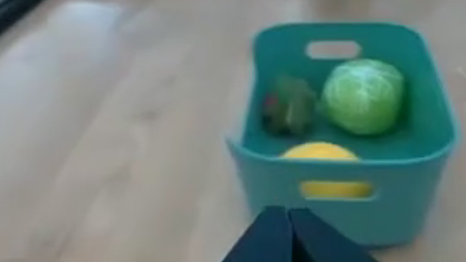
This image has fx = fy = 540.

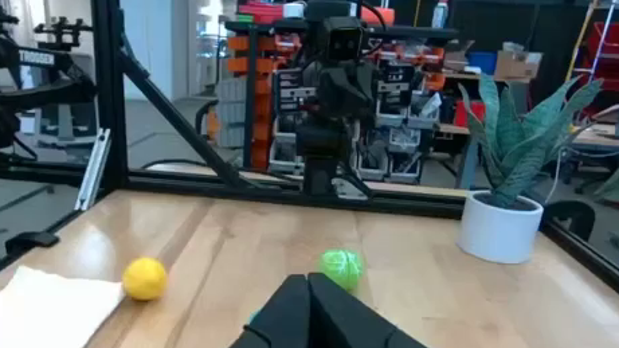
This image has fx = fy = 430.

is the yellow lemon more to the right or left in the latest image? left
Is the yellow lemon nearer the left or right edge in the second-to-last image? right
